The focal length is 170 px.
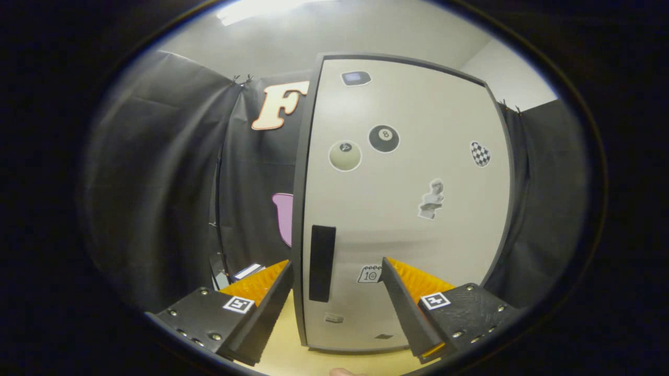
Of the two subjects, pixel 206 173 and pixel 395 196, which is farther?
pixel 206 173

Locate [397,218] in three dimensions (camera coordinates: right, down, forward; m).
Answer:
(0.075, 0.034, 0.207)

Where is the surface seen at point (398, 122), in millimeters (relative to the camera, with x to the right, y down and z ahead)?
(82, -115, 208)

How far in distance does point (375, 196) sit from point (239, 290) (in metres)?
0.183

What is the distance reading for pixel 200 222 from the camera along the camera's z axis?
0.608 metres

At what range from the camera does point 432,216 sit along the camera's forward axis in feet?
0.666

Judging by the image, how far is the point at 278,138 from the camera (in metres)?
0.660

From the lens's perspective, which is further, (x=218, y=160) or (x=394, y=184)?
(x=218, y=160)

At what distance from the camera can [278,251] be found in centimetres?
66.7

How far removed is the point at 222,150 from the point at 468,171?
0.926 m

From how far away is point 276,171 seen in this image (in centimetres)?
66.2

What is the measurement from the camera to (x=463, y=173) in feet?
0.655

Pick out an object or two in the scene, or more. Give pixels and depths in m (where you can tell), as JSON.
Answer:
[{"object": "yellow desk", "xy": [282, 355]}, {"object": "cabinet door", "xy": [402, 203], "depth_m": 0.207}]

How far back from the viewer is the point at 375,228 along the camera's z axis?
0.208 meters

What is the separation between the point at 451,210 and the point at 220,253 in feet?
3.140

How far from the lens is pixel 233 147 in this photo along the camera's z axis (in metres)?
0.677

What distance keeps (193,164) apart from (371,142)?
2.506ft
